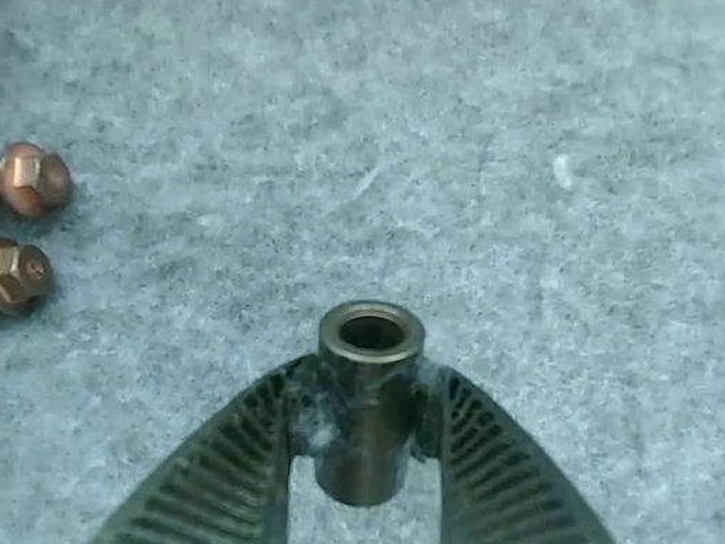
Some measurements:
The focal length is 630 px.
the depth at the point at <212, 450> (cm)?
Roughly 9.4 cm from the viewpoint.

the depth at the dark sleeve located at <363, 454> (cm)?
Roughly 10.6 cm from the viewpoint.

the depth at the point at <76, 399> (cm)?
Roughly 17.9 cm from the viewpoint.

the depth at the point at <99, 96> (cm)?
Roughly 18.7 cm from the viewpoint.

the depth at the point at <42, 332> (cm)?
Roughly 18.2 cm from the viewpoint.

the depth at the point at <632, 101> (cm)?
Roughly 16.9 cm from the viewpoint.

